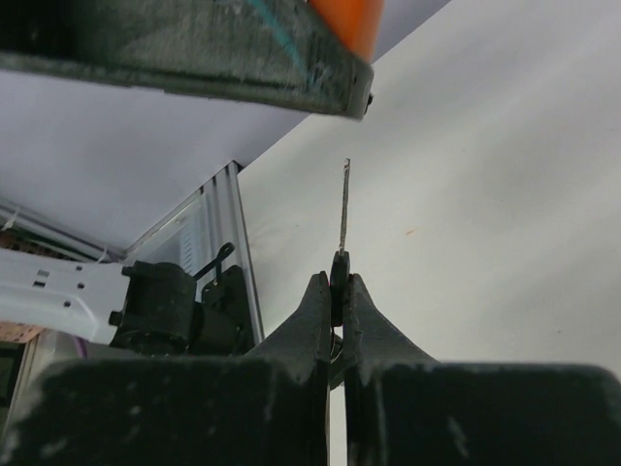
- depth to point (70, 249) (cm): 73.3
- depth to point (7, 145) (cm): 60.5
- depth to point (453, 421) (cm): 3.1
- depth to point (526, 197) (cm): 35.6
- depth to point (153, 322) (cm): 39.1
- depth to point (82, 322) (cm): 37.3
